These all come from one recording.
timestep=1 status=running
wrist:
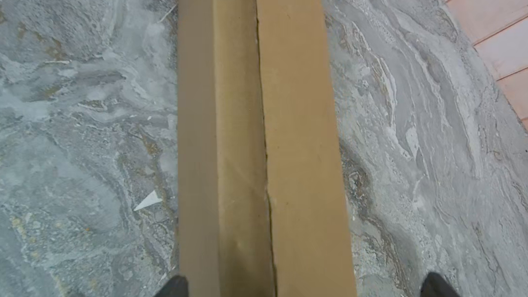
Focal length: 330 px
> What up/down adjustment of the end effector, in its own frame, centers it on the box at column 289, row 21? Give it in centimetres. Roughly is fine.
up: 5
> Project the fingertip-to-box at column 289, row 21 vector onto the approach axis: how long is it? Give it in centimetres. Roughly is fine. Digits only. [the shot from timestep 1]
8
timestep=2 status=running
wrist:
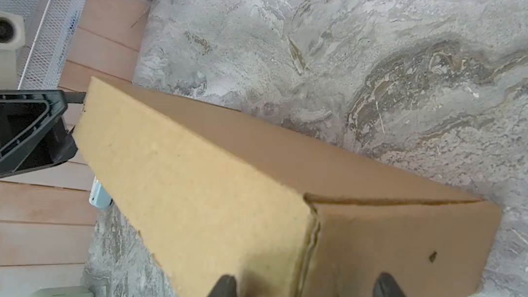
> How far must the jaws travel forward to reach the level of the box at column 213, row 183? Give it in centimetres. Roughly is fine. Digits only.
3
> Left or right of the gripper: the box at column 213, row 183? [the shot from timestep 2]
left
